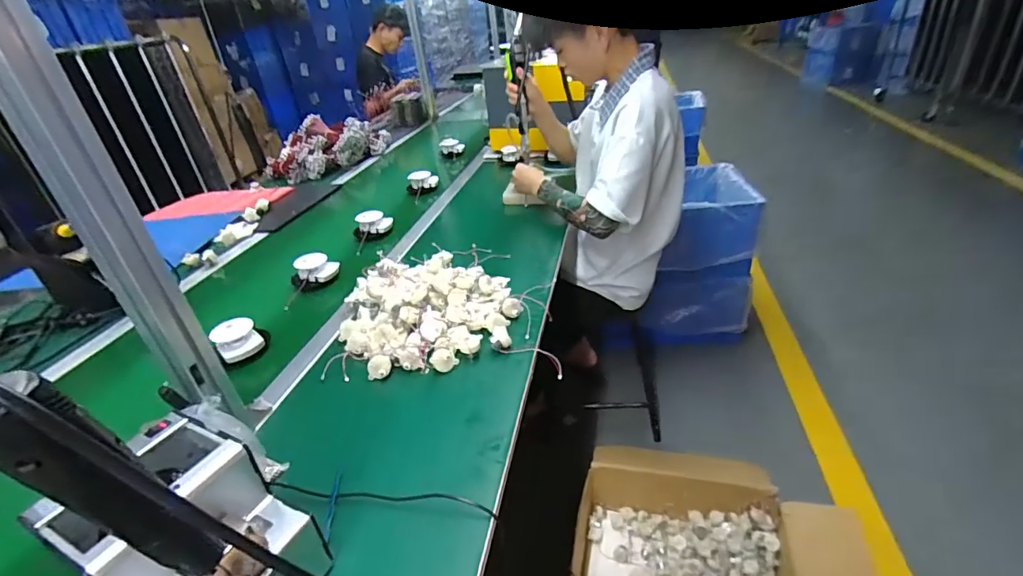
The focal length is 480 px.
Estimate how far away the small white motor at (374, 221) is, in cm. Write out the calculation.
Edge pixels: (354, 219), (393, 219)
Real span across the view ~ 9.6 cm
Apparent span = 393 - 354 = 39 px
Distance = focal length * real span / apparent span = 480 * 9.6 / 39 = 118.2 cm
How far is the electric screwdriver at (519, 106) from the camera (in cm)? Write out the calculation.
Edge pixels: (516, 36), (518, 161)
Real span across the view ~ 31.3 cm
Apparent span = sqrt((518 - 516)**2 + (161 - 36)**2) = 125 px
Distance = focal length * real span / apparent span = 480 * 31.3 / 125 = 120.2 cm
